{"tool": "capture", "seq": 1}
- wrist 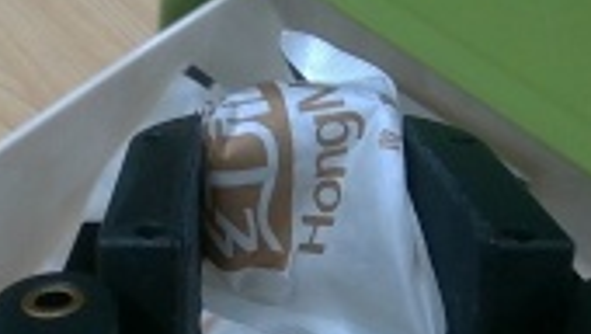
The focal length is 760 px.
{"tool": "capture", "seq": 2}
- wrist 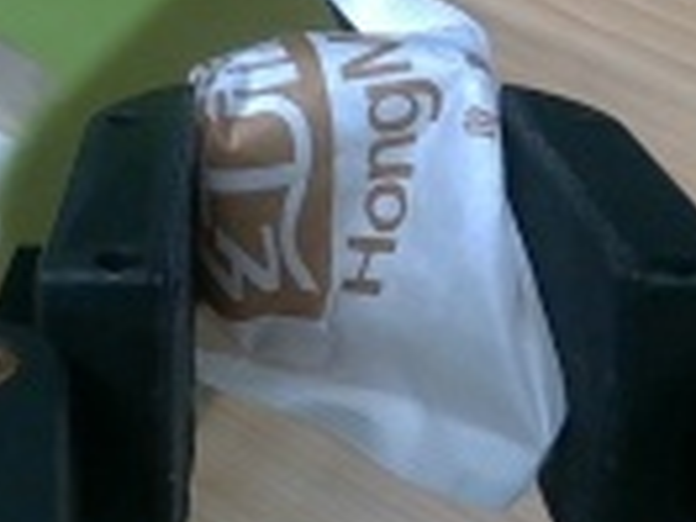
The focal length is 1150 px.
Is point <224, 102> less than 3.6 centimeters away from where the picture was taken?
No.
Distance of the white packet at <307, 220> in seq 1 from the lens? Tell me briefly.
Its depth is about 8.7 centimeters.
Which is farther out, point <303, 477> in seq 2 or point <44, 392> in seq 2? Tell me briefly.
It would be point <303, 477> in seq 2.
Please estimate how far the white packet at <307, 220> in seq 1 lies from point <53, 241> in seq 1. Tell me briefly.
Somewhere around 10.0 centimeters.
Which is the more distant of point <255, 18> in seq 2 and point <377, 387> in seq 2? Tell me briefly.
Point <255, 18> in seq 2 is further away.
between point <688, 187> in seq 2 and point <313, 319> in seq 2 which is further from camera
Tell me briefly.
The farther one is point <688, 187> in seq 2.
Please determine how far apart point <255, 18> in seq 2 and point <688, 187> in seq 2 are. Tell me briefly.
The distance is about 16.3 centimeters.
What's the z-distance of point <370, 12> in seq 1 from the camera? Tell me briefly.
Approximately 15.0 centimeters.
